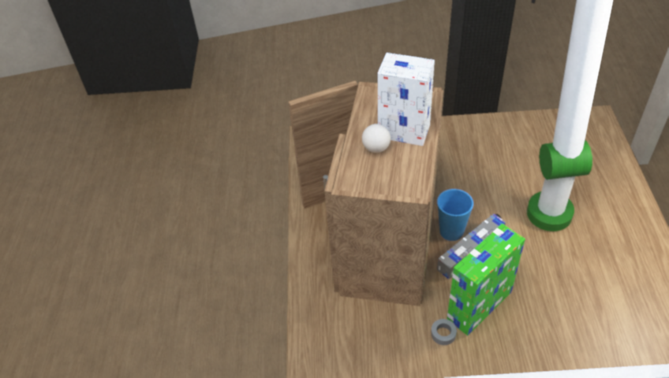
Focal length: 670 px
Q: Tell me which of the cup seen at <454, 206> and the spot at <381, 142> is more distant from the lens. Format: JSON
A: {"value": "cup seen at <454, 206>"}
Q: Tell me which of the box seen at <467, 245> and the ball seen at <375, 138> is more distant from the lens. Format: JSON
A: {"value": "box"}
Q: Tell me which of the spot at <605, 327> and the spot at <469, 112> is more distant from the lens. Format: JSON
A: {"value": "spot at <469, 112>"}
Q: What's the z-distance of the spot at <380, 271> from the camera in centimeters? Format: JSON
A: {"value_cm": 144}
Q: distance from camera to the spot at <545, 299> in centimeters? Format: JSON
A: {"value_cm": 151}
